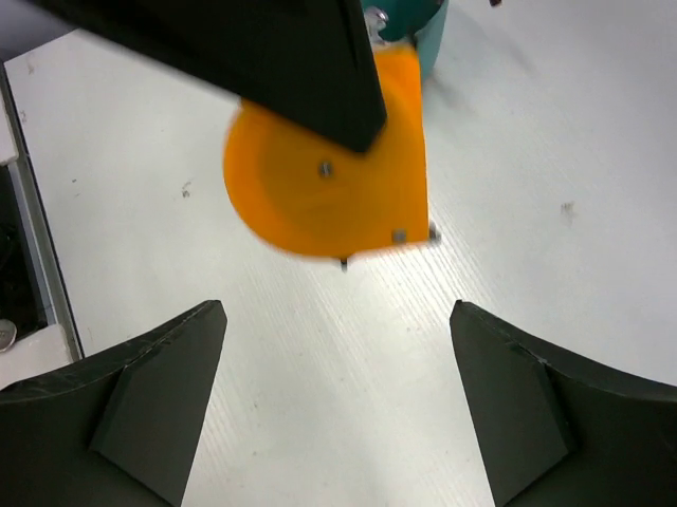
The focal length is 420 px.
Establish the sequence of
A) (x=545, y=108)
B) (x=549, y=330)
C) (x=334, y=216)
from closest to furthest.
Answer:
1. (x=334, y=216)
2. (x=549, y=330)
3. (x=545, y=108)

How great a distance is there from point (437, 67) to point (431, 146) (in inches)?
3.80

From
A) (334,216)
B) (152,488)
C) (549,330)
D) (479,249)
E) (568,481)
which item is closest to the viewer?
(568,481)

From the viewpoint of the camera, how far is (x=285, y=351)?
34.8 centimetres

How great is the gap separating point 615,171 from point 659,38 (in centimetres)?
16.4

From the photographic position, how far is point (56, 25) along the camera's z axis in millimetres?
515

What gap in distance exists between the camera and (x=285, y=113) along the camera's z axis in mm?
97

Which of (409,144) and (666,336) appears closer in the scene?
(409,144)

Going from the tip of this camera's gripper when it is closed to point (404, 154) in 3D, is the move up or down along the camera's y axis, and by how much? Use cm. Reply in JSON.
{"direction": "up", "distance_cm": 4.7}

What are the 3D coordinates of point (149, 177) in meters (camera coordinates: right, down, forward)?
(-0.187, -0.075, 0.420)

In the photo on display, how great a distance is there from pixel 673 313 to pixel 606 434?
1.151 feet

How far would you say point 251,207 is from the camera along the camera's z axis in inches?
4.71

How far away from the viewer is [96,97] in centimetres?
46.3

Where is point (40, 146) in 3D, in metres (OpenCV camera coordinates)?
(-0.319, -0.115, 0.447)

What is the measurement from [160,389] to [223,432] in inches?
10.33

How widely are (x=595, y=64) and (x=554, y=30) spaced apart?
0.188 feet

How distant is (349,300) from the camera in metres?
0.357

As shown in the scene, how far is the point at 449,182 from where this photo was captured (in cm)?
38.5

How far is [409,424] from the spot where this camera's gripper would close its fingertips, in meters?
0.212

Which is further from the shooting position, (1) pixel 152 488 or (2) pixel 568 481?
(1) pixel 152 488

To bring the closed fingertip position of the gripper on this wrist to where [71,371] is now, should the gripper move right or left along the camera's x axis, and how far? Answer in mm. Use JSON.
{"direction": "left", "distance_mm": 54}

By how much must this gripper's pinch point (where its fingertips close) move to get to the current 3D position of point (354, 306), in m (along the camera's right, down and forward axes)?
(0.017, 0.026, 0.205)

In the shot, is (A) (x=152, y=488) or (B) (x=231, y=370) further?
(B) (x=231, y=370)

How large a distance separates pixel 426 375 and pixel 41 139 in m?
0.466

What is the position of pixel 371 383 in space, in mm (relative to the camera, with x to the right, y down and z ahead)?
(30, 105, 332)

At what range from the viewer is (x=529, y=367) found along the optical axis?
0.086 meters

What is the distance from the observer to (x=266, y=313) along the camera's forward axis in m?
0.360
